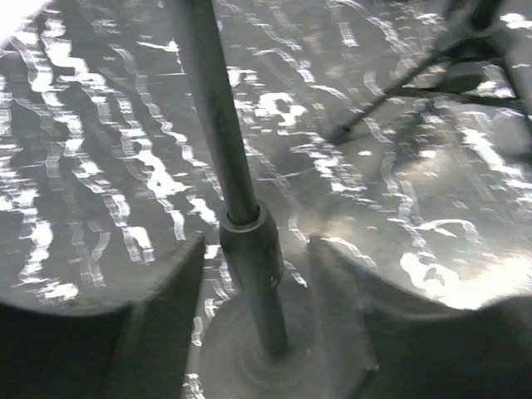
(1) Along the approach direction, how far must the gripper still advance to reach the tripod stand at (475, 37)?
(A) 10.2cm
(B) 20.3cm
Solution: (A) 10.2cm
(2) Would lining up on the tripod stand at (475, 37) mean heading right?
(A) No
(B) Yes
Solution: (B) Yes
